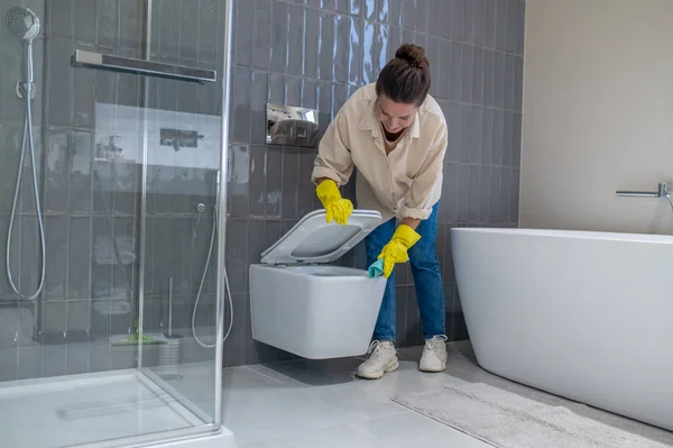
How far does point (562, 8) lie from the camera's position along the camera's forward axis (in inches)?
150

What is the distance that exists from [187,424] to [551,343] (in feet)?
4.63

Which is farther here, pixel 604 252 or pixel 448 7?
pixel 448 7

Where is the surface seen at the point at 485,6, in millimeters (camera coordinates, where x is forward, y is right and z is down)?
(3873, 832, -1218)

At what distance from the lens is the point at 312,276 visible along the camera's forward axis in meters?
2.67

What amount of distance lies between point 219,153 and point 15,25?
2.19ft

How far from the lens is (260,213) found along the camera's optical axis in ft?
10.1

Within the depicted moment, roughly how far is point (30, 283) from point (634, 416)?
2040 mm

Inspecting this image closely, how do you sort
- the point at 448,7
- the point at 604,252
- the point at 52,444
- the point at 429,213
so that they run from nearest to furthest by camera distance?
1. the point at 52,444
2. the point at 604,252
3. the point at 429,213
4. the point at 448,7

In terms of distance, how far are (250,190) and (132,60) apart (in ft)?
3.56

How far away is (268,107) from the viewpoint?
3066mm

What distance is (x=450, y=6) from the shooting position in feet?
12.2

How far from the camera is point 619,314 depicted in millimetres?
2398

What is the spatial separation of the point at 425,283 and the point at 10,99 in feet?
6.52

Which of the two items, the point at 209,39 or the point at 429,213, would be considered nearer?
the point at 209,39

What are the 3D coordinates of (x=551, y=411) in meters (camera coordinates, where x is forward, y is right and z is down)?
(2.49, 0.77, 0.67)

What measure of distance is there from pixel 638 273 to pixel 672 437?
54 centimetres

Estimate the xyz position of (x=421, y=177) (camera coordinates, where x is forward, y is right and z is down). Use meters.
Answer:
(2.89, 0.35, -0.19)

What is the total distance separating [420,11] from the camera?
3586 mm

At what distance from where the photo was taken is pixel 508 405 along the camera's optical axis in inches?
101

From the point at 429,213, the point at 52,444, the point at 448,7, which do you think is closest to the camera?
the point at 52,444

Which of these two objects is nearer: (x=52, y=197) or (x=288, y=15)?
(x=52, y=197)

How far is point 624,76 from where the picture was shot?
344 cm
